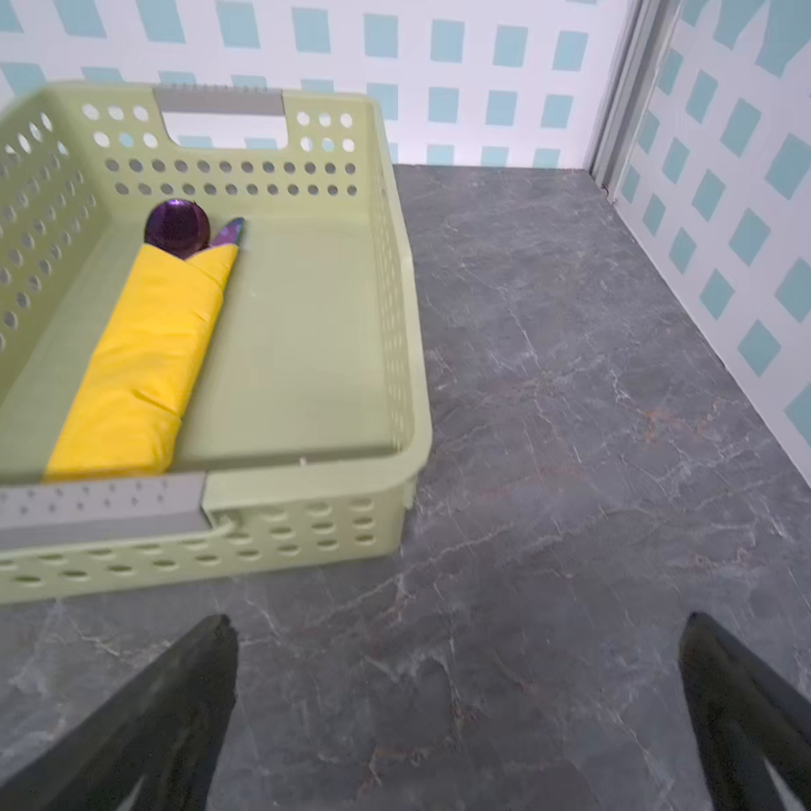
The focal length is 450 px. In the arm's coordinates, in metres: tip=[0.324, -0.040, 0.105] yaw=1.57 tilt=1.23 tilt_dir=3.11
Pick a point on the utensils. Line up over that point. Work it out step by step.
Utensils: pixel (176, 227)
Going straight down, the gripper lands at: (428, 734)
Error right in the image ≈ -0.175 m
Error up in the image ≈ 0.250 m
Image right, in the arm's axes = (cos(yaw), sin(yaw)) = (cos(1.57), sin(1.57)) = (0.001, 1.000)
Image up, in the arm's axes = (-sin(yaw), cos(yaw)) = (-1.000, 0.001)
Move = error right × image right + error up × image up = -0.175 × (0.001, 1.000) + 0.250 × (-1.000, 0.001) = (-0.250, -0.175) m
Target = tip + move = (0.324, -0.040) + (-0.250, -0.175) = (0.074, -0.215) m
Length of the move = √((-0.250)² + (-0.175)²) = 0.305 m
Lined up to begin with (within 0.02 m)? 0.305 ≥ 0.02, so no
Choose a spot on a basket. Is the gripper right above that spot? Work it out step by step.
Basket: pixel (311, 519)
Going straight down, the gripper lands at: (428, 734)
Error right in the image ≈ -0.045 m
Error up in the image ≈ 0.052 m
Image right, in the arm's axes = (cos(yaw), sin(yaw)) = (cos(1.57), sin(1.57)) = (0.001, 1.000)
Image up, in the arm's axes = (-sin(yaw), cos(yaw)) = (-1.000, 0.001)
Move = error right × image right + error up × image up = -0.045 × (0.001, 1.000) + 0.052 × (-1.000, 0.001) = (-0.052, -0.045) m
Target = tip + move = (0.324, -0.040) + (-0.052, -0.045) = (0.272, -0.085) m
Length of the move = √((-0.052)² + (-0.045)²) = 0.069 m
Lined up (within 0.02 m)? 0.069 ≥ 0.02, so no
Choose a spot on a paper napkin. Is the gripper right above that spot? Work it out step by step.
Paper napkin: pixel (139, 365)
Going straight down, the gripper lands at: (428, 734)
Error right in the image ≈ -0.152 m
Error up in the image ≈ 0.139 m
Image right, in the arm's axes = (cos(yaw), sin(yaw)) = (cos(1.57), sin(1.57)) = (0.001, 1.000)
Image up, in the arm's axes = (-sin(yaw), cos(yaw)) = (-1.000, 0.001)
Move = error right × image right + error up × image up = -0.152 × (0.001, 1.000) + 0.139 × (-1.000, 0.001) = (-0.139, -0.152) m
Target = tip + move = (0.324, -0.040) + (-0.139, -0.152) = (0.185, -0.192) m
Length of the move = √((-0.139)² + (-0.152)²) = 0.206 m
Lined up (within 0.02 m)? 0.206 ≥ 0.02, so no
